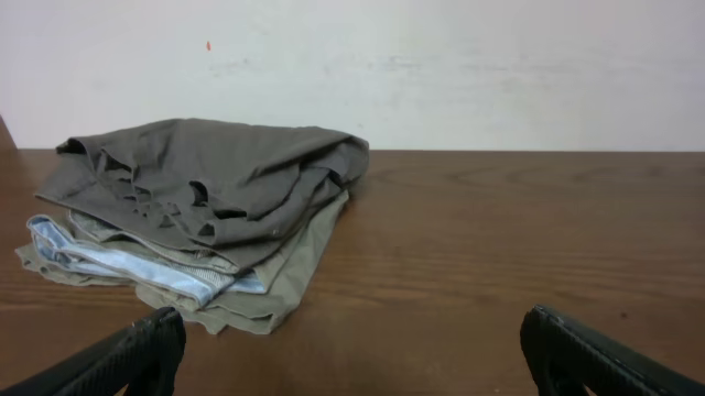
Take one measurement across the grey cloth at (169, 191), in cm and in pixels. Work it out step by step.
True size ≈ 27.5 cm
Edge pixels: (44, 183), (325, 203)
Size in the image = √((325 − 44)² + (203 − 183)²) = 282 px
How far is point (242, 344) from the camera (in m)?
0.286
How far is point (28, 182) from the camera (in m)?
0.513
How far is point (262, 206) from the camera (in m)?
0.304
